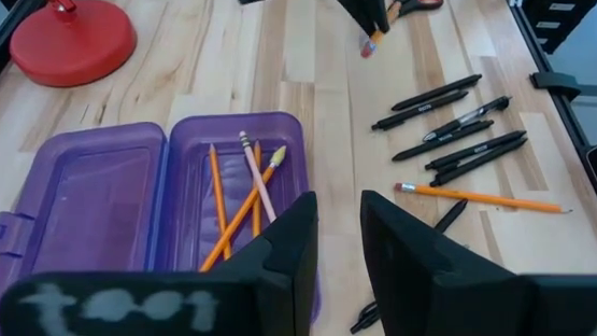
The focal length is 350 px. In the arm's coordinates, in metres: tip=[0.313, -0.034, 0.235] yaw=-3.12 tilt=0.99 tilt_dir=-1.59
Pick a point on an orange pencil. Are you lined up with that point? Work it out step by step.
Orange pencil: at (279, 155)
Where the gripper would land, going straight down: (305, 331)
Error right in the image ~ -0.031 m
Error up in the image ~ 0.167 m
Image right, in the arm's axes = (cos(yaw), sin(yaw)) = (cos(-3.12), sin(-3.12)) = (-1.000, -0.022)
Image up, in the arm's axes = (-sin(yaw), cos(yaw)) = (0.022, -1.000)
Move = error right * image right + error up * image up = -0.031 * (-1.000, -0.022) + 0.167 * (0.022, -1.000) = (0.035, -0.166) m
Goal = tip + move = (0.313, -0.034) + (0.035, -0.166) = (0.348, -0.200) m
Length of the move = sqrt(0.035**2 + (-0.166)**2) = 0.170 m
Lined up (within 0.02 m)? 0.170 >= 0.02, so no
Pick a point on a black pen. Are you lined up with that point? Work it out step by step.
Black pen: at (393, 121)
Where the gripper would land, going straight down: (305, 331)
Error right in the image ~ 0.103 m
Error up in the image ~ 0.227 m
Image right, in the arm's axes = (cos(yaw), sin(yaw)) = (cos(-3.12), sin(-3.12)) = (-1.000, -0.022)
Image up, in the arm's axes = (-sin(yaw), cos(yaw)) = (0.022, -1.000)
Move = error right * image right + error up * image up = 0.103 * (-1.000, -0.022) + 0.227 * (0.022, -1.000) = (-0.098, -0.229) m
Goal = tip + move = (0.313, -0.034) + (-0.098, -0.229) = (0.215, -0.263) m
Length of the move = sqrt((-0.098)**2 + (-0.229)**2) = 0.249 m
Lined up (within 0.02 m)? 0.249 >= 0.02, so no
